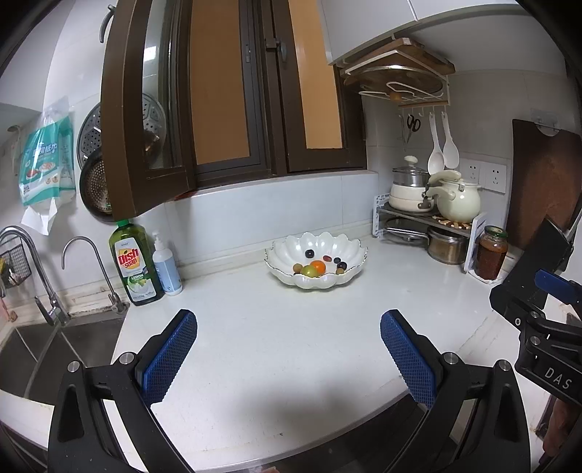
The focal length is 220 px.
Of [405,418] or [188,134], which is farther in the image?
[188,134]

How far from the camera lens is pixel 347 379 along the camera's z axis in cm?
30.2

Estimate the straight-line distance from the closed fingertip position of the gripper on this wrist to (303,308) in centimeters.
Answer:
37.4

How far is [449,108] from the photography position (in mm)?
525

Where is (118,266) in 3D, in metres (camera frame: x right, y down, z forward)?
(-0.450, 0.051, 0.465)

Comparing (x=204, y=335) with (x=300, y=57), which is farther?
(x=300, y=57)

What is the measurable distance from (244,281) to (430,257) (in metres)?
0.603

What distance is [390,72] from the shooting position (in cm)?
42.1

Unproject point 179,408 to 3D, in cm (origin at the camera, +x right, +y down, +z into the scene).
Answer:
(-17.2, 25.6, 25.4)

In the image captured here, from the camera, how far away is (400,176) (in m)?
0.671

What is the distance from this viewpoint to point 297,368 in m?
0.336

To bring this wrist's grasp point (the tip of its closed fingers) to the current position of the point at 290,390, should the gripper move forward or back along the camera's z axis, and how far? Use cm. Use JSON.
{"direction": "forward", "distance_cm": 16.4}

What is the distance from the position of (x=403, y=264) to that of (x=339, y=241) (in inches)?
8.54

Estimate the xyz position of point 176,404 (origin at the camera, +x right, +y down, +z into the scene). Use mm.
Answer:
(-181, 254, 261)

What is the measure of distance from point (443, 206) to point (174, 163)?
0.793 metres

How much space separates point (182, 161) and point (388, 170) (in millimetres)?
763

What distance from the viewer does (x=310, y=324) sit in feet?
1.441

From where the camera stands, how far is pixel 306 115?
71.6 centimetres

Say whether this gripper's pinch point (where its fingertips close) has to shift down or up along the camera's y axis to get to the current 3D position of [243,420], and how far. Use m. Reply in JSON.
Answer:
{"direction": "down", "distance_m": 0.214}

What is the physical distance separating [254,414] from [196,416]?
91 millimetres

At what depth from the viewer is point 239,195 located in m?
0.649

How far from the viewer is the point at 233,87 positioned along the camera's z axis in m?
0.647

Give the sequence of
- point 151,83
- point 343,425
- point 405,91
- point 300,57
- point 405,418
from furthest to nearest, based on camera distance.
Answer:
point 300,57 > point 405,91 > point 151,83 > point 405,418 > point 343,425

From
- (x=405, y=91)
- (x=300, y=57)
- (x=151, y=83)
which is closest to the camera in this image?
(x=151, y=83)

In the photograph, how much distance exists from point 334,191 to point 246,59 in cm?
61.9

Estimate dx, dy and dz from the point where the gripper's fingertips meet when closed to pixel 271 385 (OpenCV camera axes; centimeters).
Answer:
(-2.8, 18.5, 17.5)

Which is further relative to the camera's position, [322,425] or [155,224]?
[155,224]
